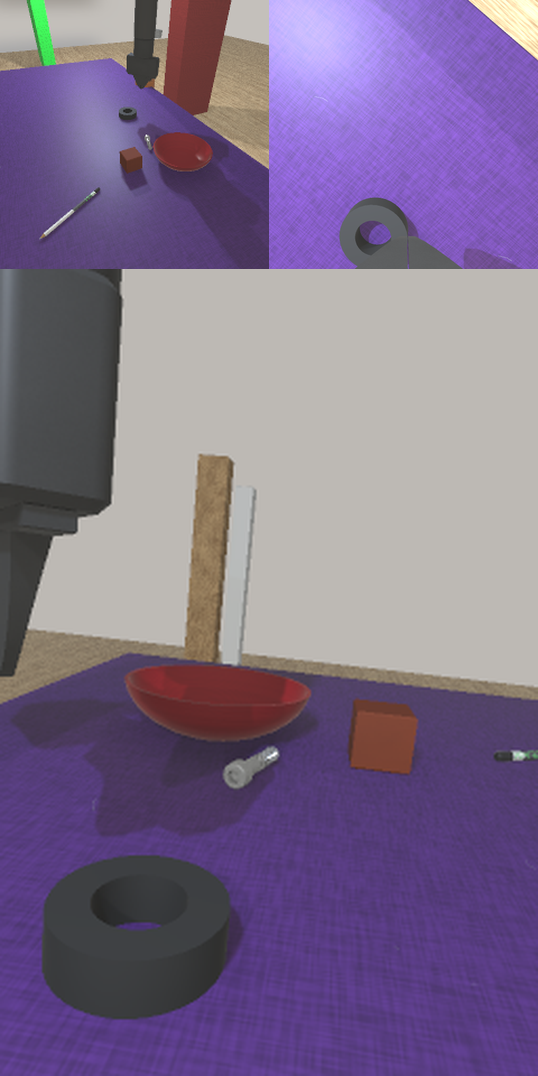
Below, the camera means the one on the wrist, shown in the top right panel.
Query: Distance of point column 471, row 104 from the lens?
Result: 23.0 centimetres
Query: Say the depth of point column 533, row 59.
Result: 22.4 centimetres
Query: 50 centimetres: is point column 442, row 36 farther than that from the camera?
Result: No
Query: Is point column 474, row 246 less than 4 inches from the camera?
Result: No
